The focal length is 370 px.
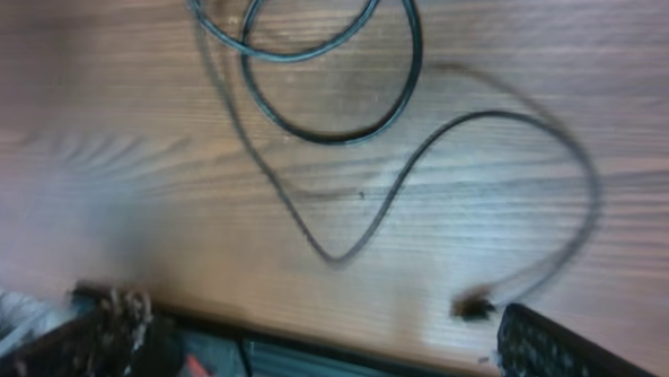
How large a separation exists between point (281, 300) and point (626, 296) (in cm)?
26.2

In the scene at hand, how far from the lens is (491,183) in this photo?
0.742ft

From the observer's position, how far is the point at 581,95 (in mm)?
188

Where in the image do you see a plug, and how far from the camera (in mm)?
(474,307), 279 mm

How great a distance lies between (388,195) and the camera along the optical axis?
252 mm

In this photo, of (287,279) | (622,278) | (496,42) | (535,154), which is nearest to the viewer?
(496,42)

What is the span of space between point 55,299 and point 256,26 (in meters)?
0.506

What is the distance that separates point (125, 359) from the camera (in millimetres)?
84

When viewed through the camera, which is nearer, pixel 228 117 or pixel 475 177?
pixel 475 177

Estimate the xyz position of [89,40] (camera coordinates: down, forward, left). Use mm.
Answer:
(-109, 259, 179)

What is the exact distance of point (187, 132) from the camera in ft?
0.905

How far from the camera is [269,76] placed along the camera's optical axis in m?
0.233

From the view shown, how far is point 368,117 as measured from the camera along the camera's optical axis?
22.8 cm

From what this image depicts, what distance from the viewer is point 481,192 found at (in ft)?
0.758

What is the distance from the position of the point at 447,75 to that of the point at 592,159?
91 mm

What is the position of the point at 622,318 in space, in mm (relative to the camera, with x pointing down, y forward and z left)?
(86, 247, -190)

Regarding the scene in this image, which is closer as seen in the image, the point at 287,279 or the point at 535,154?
the point at 535,154

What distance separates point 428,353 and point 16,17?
1.404ft
